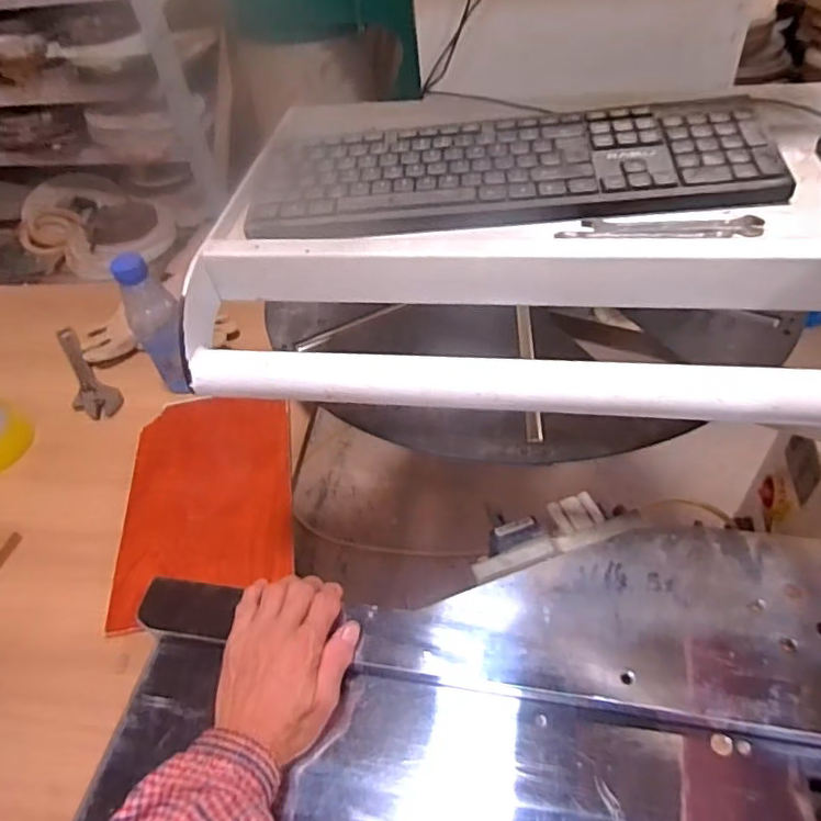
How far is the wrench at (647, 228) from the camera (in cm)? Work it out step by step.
Edge pixels: (558, 231), (764, 228)
Physical span across the line of sight: about 15.0 cm
Span in the image = sqrt((764 - 558)^2 + (231 - 228)^2) = 206 px
Focal length: about 620 px
Distance from the camera = focal length * physical span / span in the image = 620 * 15.0 / 206 = 45.1 cm
